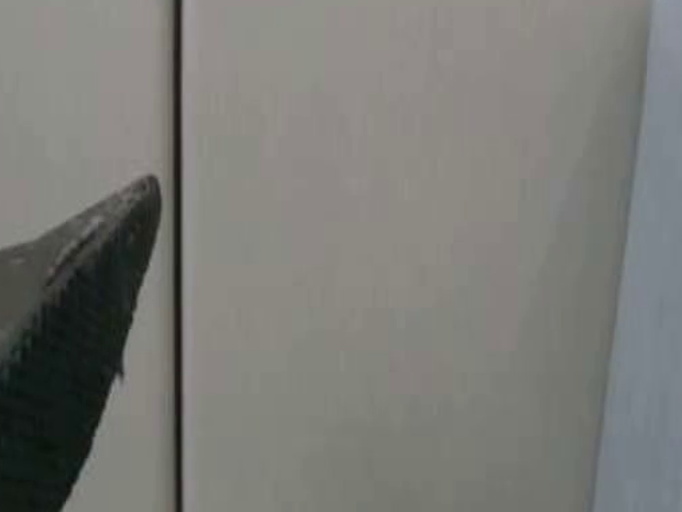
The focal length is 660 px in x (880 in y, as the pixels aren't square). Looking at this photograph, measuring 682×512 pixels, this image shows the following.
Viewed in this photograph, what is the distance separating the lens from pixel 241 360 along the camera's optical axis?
0.632 meters

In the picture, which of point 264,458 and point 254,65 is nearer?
point 254,65

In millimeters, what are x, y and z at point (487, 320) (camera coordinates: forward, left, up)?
(609, -137, -45)

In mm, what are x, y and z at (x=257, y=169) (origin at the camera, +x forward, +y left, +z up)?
(577, 72, 57)

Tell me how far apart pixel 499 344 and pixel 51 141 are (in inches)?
16.66

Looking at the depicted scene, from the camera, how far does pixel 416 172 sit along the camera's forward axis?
0.571m

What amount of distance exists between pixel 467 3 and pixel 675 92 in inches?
6.86

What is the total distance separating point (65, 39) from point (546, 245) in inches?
17.19

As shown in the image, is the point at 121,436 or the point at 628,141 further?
the point at 121,436

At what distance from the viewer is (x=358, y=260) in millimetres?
598

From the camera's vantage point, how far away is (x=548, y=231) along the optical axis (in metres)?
0.581

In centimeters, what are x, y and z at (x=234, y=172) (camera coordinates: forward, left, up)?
(57.9, 9.2, 5.6)

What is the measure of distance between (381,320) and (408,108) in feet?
0.501

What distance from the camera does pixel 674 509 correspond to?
1.527 feet

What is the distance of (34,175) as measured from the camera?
1.927 ft

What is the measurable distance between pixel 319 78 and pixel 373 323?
0.585 feet

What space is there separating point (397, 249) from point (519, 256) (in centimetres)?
11.2

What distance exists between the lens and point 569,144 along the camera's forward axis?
21.94 inches

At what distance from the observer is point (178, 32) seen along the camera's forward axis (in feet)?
1.796

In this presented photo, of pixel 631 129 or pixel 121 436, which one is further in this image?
pixel 121 436

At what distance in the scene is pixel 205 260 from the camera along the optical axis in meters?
0.604
